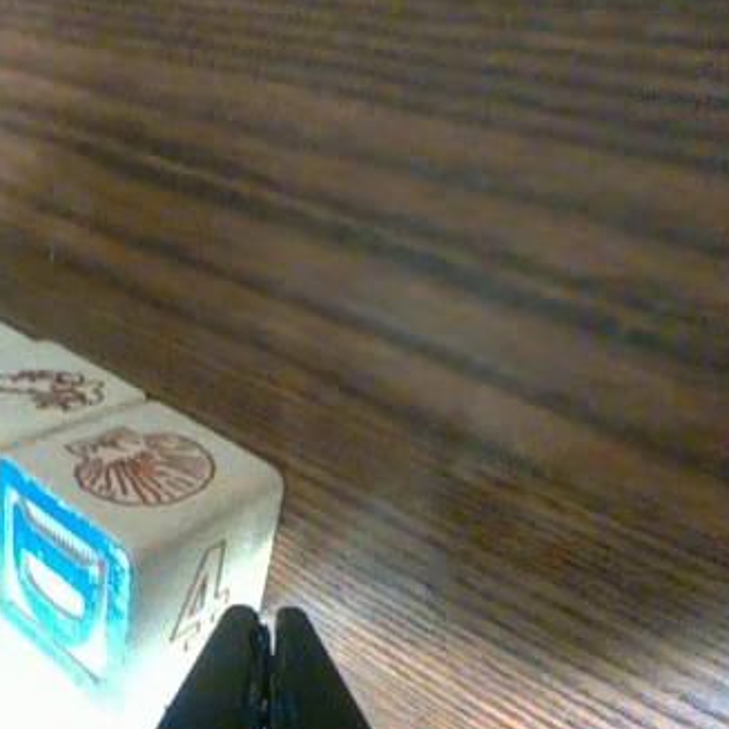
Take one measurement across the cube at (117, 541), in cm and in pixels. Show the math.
True span ≈ 4.1 cm
Edges: (33, 639), (213, 432)
Span in the image = √((213 − 33)² + (639 − 432)²) = 274 px
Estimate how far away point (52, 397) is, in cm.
11.9
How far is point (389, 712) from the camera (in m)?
0.107
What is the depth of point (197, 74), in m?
0.102
